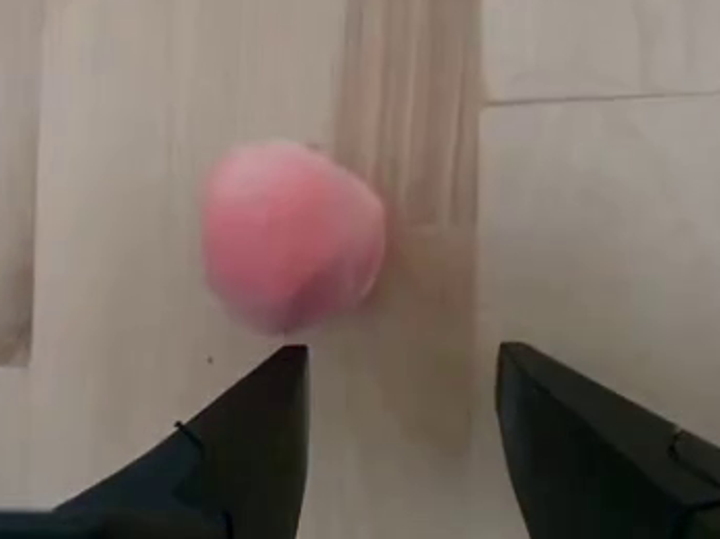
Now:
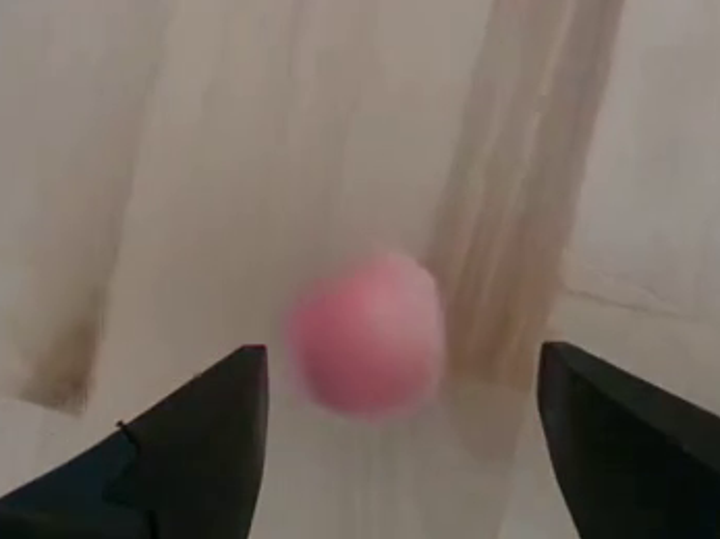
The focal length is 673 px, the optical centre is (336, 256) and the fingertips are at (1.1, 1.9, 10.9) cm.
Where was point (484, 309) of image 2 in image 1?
[409, 154]
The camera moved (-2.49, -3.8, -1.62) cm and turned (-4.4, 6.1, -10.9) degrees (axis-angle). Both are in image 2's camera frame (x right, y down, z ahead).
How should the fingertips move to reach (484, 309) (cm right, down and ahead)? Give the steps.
Same point in image 1: (409, 154)
Lens distortion: small
Corrected for the turn = (409, 154) rotated by (4.4, -6.1, 10.9) degrees = (361, 111)
Disparity in y = 111 - 309 = -198 px
Pixels from centre = 111 - 256 = -145 px
Depth = (focal length · move down - pixels from centre · move ahead) / disparity = (673 · (-3.8) - (-145) · (-1.62)) / (-198) = (-2557.4 - 234.9) / (-198) = -2792.3 / (-198) = 14.1 cm
Right of the camera = (x - centre x) · depth / focal length = (484 - 336) · 14.1 / 673 = 3.1 cm
Down from the camera = (y - centre y) · depth / focal length = (309 - 256) · 14.1 / 673 = 1.1 cm
From the fingertips = (right, down, depth) - fingertips = (3.1, 1.1, 14.1) - (1.1, 1.9, 10.9) = (2.0, -0.8, 3.2) cm
If I closed now, would that point be between the fingertips? no
